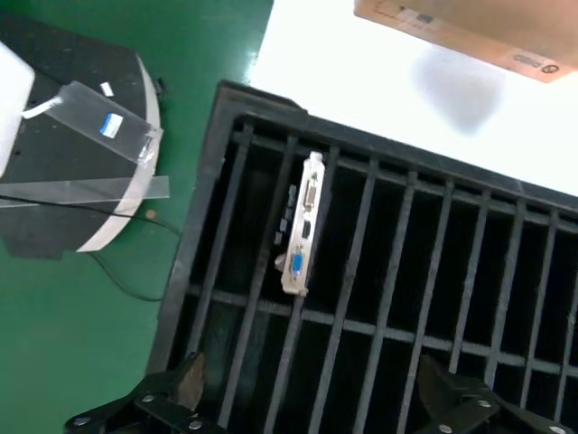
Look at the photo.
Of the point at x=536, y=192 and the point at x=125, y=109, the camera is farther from the point at x=125, y=109.
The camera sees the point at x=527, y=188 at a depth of 12.7 in.
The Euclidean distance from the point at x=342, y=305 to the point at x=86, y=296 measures 37.9 in.
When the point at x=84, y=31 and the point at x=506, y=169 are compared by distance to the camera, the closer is the point at x=506, y=169.
